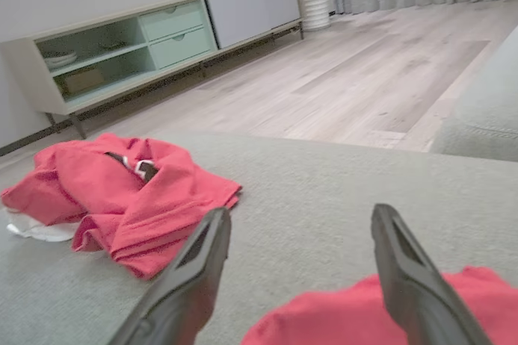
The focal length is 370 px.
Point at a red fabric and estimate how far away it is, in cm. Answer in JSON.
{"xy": [140, 215], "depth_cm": 27.1}
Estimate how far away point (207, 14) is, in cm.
220.1
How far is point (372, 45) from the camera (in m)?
2.341
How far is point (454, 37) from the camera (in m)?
2.151
